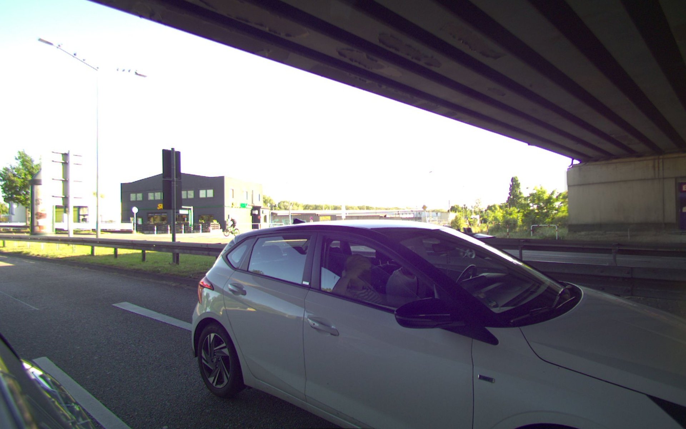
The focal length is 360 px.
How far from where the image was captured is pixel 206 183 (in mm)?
48285

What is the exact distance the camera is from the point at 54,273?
423 inches

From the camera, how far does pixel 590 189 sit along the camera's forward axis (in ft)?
68.3

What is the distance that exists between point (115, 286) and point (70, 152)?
17.2 m

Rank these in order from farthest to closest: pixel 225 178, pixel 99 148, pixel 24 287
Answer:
1. pixel 225 178
2. pixel 99 148
3. pixel 24 287

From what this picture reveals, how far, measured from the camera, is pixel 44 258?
1398cm

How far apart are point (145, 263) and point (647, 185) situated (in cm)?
2422

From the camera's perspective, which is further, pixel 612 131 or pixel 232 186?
pixel 232 186

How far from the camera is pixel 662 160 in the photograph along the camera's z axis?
1883cm

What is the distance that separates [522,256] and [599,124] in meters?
15.0

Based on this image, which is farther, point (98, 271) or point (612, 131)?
point (612, 131)

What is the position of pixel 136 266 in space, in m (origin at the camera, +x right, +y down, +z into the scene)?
(-6.02, 1.53, 10.67)

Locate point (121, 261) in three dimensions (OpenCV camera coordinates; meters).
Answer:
(-7.04, 1.54, 11.60)

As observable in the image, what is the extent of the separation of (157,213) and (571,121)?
51045 mm

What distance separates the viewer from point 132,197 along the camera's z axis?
5249 cm

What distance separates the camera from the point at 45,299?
22.9 feet

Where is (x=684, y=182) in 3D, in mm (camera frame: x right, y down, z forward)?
(17728, -1540, 18215)

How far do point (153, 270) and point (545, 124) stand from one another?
15.9 meters

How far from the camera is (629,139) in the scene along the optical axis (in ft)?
54.6

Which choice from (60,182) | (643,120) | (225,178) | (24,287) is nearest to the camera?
(24,287)

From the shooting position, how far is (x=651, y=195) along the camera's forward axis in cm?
1903

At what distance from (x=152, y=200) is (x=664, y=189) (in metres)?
54.8

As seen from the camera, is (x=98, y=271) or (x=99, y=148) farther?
(x=99, y=148)
